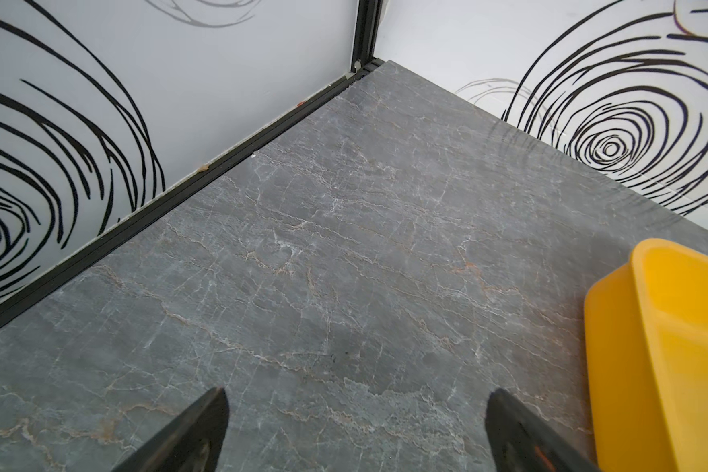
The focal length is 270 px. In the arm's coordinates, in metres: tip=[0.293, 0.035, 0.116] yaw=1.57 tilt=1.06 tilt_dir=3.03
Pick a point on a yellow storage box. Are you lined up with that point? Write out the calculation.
Yellow storage box: at (667, 307)
Where the gripper would land if lowered vertically: (326, 414)
Gap right in the image ~ 0.331 m
Gap up in the image ~ 0.088 m
Image right, in the arm's axes = (cos(yaw), sin(yaw)) = (cos(1.57), sin(1.57)) = (0.001, 1.000)
Image up, in the arm's axes = (-sin(yaw), cos(yaw)) = (-1.000, 0.001)
Move = gap right * image right + gap up * image up = 0.331 * (0.001, 1.000) + 0.088 * (-1.000, 0.001) = (-0.088, 0.331) m
New position = tip + move = (0.293, 0.035) + (-0.088, 0.331) = (0.205, 0.366) m
Distance to move = sqrt((-0.088)**2 + 0.331**2) = 0.342 m
Lined up (within 0.02 m)? 0.342 >= 0.02, so no
